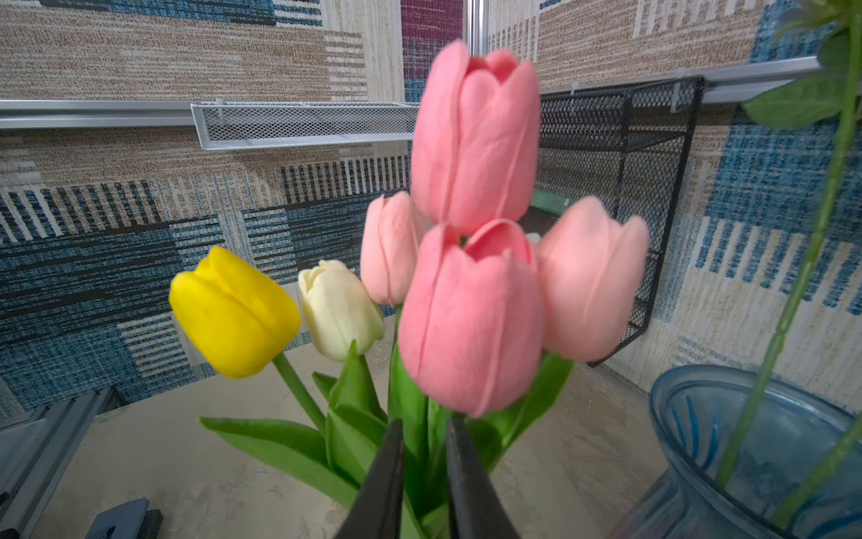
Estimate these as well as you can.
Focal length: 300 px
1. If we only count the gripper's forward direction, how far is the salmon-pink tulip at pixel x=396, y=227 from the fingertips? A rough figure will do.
The salmon-pink tulip at pixel x=396, y=227: 5 centimetres.
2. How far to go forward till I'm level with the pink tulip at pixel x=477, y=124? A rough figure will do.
2 centimetres along the approach axis.
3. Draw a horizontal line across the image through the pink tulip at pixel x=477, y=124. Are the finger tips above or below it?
The finger tips appear below the pink tulip at pixel x=477, y=124 in the image.
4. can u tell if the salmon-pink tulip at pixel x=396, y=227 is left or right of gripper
Left for the salmon-pink tulip at pixel x=396, y=227.
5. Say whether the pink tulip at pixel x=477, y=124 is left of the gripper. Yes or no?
No.
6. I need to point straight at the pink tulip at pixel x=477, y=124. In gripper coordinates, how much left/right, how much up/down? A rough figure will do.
You'd move 1 centimetre to the right and 8 centimetres up.
